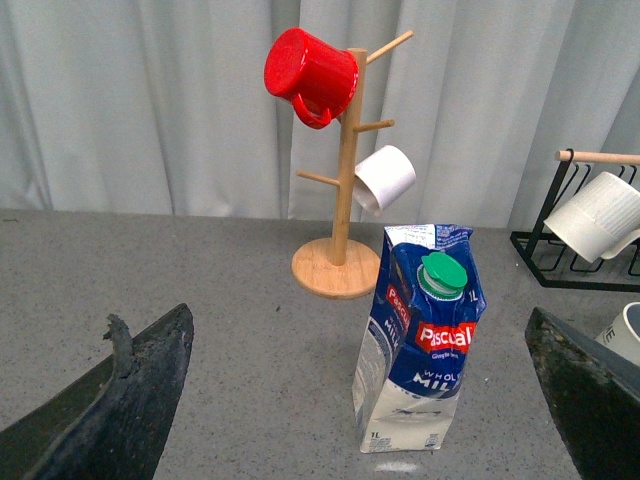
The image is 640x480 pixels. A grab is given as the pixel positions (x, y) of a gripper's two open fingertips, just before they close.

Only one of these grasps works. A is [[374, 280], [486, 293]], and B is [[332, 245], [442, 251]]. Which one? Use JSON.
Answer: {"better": "A", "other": "slips"}

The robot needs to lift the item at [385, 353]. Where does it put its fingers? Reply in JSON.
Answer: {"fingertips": [[368, 282], [491, 289]]}

